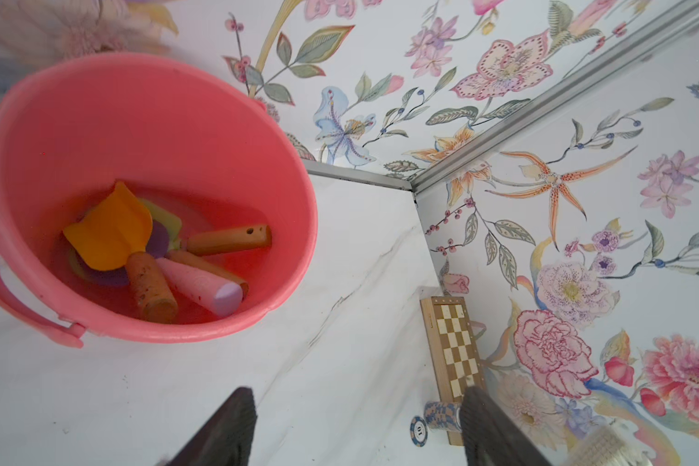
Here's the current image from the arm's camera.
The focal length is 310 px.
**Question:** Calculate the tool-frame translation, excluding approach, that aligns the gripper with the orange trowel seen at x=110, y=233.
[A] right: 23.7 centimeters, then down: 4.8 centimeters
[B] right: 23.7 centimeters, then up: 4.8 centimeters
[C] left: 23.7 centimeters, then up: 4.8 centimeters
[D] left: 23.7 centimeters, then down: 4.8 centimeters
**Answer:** [D] left: 23.7 centimeters, then down: 4.8 centimeters

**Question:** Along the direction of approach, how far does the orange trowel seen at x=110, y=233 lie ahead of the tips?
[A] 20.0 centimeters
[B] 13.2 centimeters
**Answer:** [A] 20.0 centimeters

